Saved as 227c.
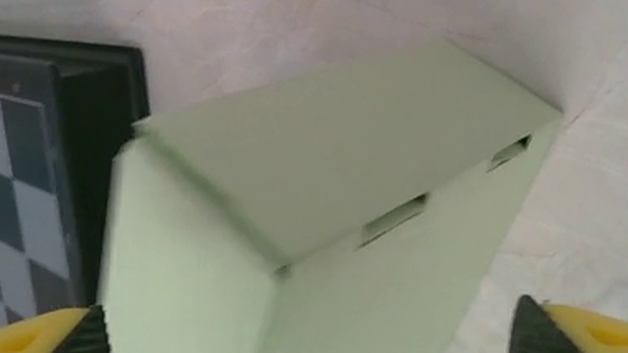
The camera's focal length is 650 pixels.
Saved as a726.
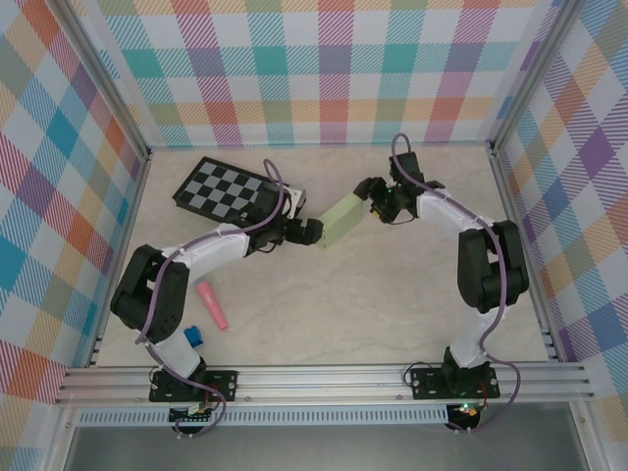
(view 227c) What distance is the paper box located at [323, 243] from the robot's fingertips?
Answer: around 0.015 metres
